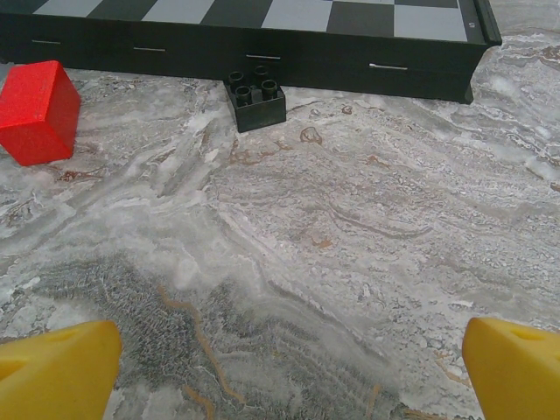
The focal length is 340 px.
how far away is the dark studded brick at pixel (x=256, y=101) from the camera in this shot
Maybe 20.9 cm.

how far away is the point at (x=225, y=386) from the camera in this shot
Maybe 13.2 cm.

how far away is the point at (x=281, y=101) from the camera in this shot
Maybe 20.7 cm.

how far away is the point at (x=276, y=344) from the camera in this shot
Maybe 14.1 cm.

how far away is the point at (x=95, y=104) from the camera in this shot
Maybe 23.5 cm.

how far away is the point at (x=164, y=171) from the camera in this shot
Maybe 19.7 cm.

